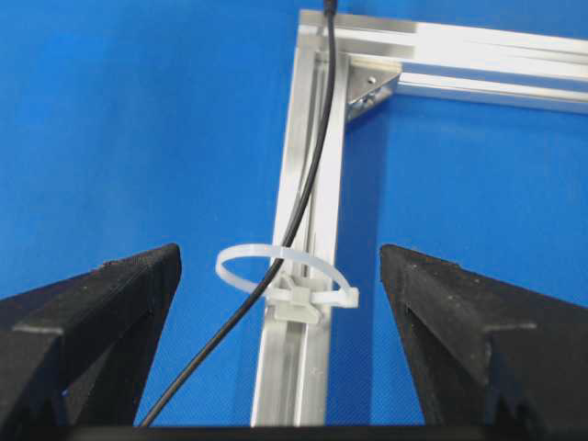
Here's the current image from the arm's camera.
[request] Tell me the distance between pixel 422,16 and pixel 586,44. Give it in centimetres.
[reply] 10 centimetres.
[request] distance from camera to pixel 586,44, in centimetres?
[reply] 32 centimetres.
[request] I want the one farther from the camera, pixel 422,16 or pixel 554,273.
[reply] Pixel 422,16.
